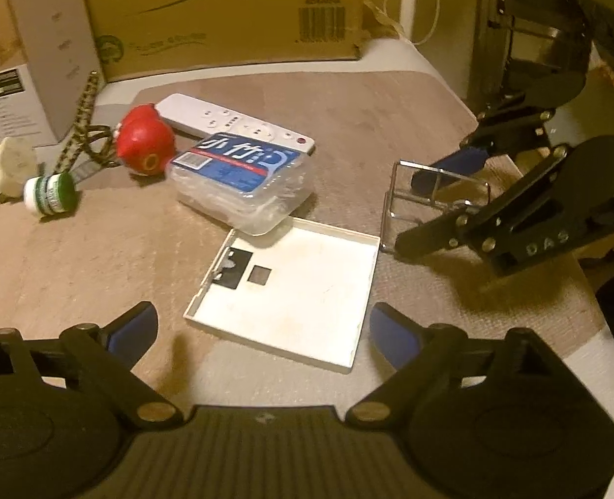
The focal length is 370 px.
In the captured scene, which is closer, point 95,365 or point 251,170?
point 95,365

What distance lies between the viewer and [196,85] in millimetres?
356

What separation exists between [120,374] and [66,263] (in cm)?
17.6

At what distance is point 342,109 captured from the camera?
324 mm

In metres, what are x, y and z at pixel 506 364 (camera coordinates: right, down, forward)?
(0.048, 0.028, 0.076)

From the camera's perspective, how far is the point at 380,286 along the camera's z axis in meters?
0.206

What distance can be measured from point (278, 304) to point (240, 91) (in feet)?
0.812

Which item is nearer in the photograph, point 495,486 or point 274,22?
point 495,486

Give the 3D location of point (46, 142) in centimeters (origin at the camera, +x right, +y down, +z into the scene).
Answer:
(-25.5, -10.1, 28.4)

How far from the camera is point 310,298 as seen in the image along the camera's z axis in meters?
0.199

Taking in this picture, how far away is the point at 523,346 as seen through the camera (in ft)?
0.270

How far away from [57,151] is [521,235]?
0.369m

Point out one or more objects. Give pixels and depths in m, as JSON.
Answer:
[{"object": "flat square tray", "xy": [291, 292], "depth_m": 0.201}, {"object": "green-and-white little jar", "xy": [48, 196], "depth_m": 0.210}, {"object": "glossy red toy", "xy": [144, 147], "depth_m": 0.230}]

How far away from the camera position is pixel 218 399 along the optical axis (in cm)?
16.0

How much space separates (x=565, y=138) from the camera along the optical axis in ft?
0.492

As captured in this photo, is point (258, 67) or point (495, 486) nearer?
point (495, 486)

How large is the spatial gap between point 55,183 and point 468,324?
11.13 inches

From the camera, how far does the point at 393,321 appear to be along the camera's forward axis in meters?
0.122
